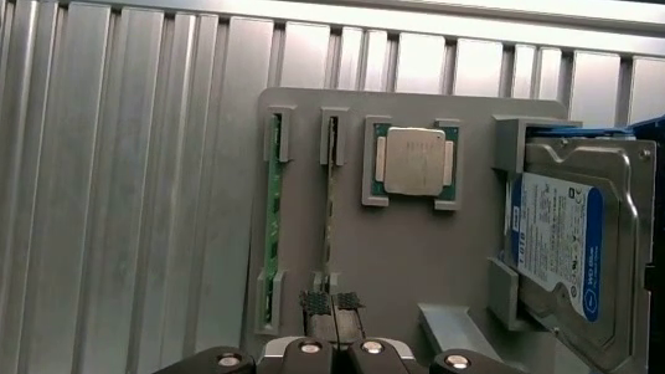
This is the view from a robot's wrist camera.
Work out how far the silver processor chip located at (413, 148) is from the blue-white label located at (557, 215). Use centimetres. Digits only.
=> 9.5
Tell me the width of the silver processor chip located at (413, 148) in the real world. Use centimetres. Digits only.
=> 3.8
